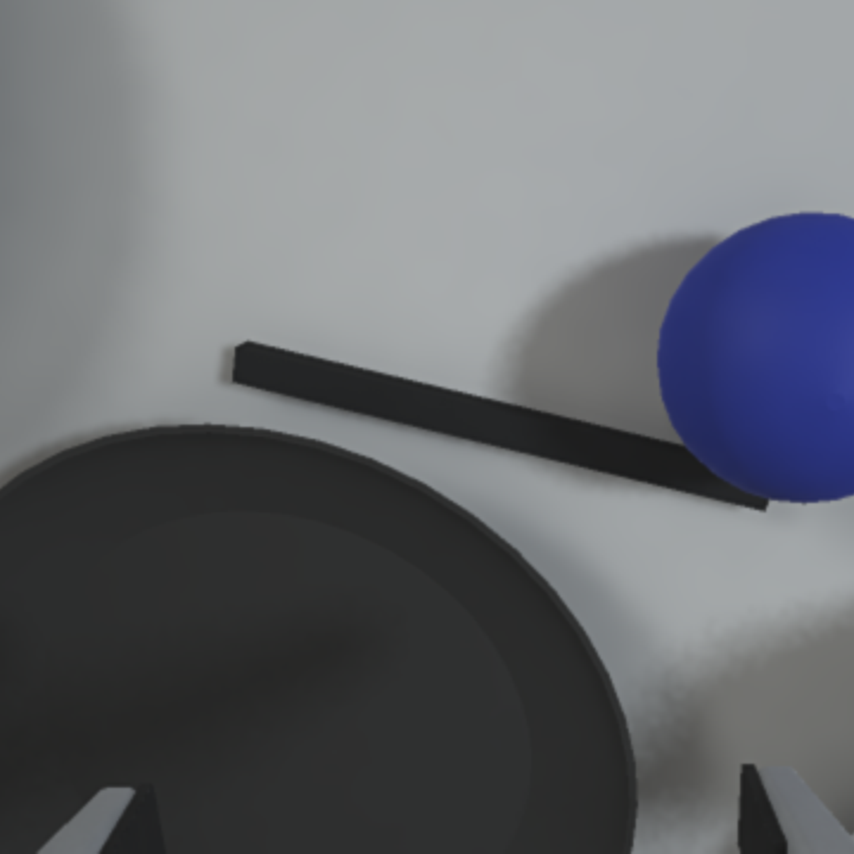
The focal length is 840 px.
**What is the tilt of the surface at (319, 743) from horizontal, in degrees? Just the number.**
0

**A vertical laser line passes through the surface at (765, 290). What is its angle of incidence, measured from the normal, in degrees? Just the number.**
48

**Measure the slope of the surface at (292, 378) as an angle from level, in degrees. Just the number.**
0

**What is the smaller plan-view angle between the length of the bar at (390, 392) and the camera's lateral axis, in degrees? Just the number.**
10

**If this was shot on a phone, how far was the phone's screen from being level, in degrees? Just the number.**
23

